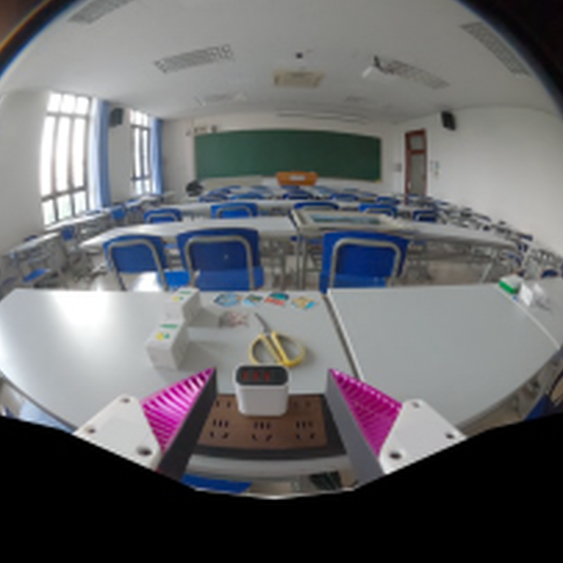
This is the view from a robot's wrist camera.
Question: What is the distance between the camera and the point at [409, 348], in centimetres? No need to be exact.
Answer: 35

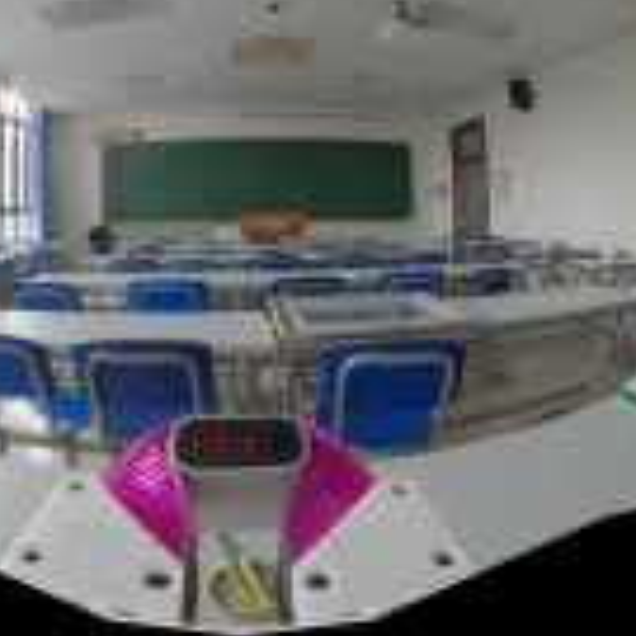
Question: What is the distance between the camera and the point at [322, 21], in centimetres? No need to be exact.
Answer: 335

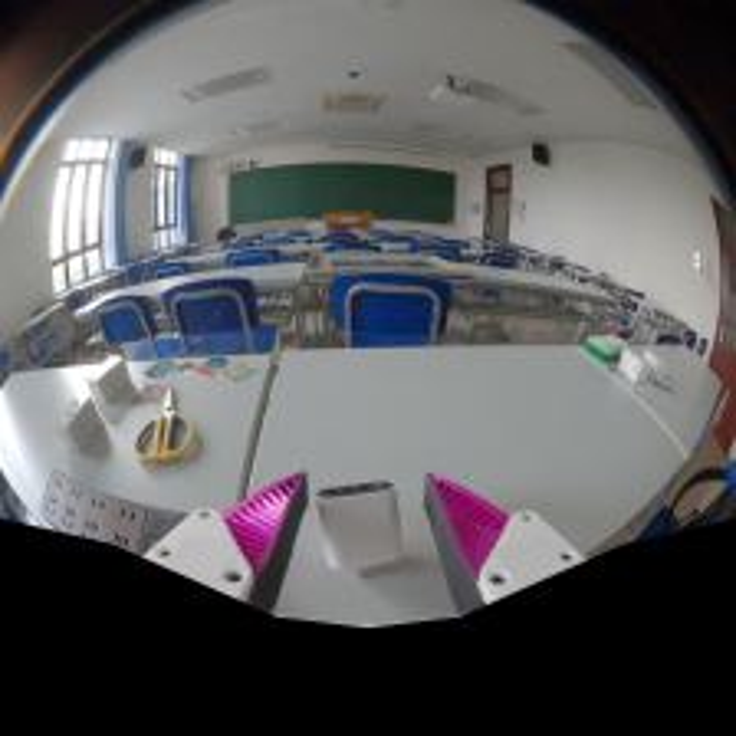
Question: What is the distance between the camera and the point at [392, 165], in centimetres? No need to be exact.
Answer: 580

